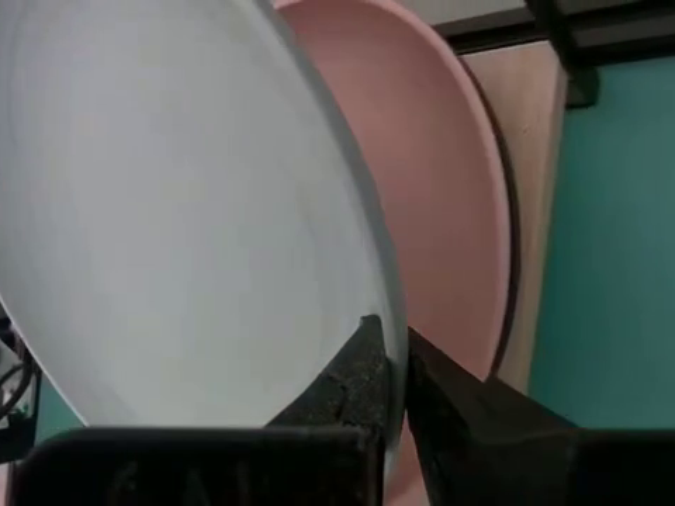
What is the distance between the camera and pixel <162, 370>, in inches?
Approximately 6.9in.
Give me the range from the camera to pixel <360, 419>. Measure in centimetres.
Approximately 6.1cm.
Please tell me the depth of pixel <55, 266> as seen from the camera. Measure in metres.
Approximately 0.185m.
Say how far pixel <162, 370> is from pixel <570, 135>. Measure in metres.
Approximately 0.183m.
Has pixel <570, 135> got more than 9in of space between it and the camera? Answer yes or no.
No.
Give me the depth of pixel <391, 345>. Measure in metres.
Approximately 0.089m.
